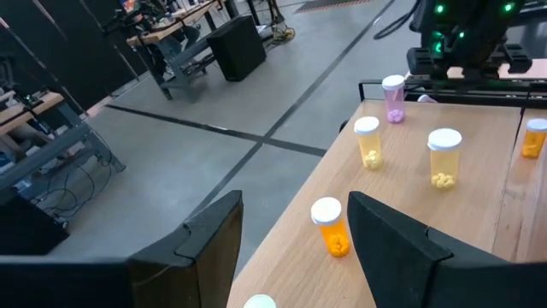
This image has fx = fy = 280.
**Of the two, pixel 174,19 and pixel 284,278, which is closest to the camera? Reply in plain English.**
The closer one is pixel 284,278.

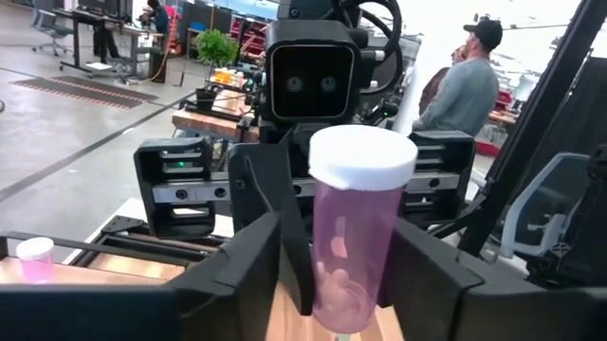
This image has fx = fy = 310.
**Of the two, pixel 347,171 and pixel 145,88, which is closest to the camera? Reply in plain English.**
The closer one is pixel 347,171.

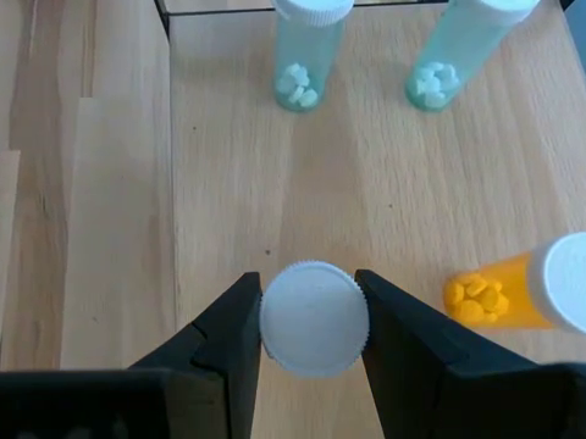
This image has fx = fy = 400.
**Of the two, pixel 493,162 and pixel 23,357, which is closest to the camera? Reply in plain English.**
The closer one is pixel 493,162.

